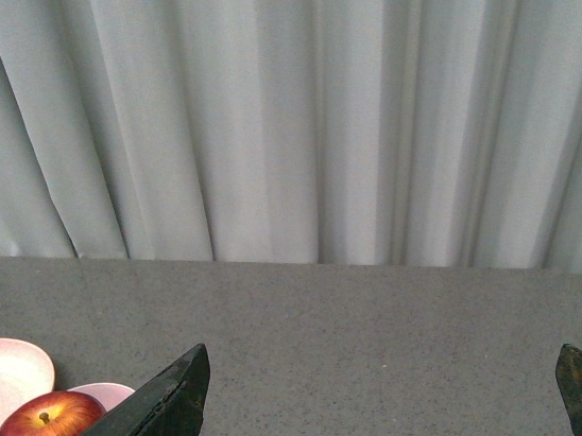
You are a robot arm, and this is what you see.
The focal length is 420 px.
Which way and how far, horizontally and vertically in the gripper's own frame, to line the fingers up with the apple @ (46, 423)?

left by 0.24 m and down by 0.21 m

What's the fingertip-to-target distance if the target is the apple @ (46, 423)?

0.35 m

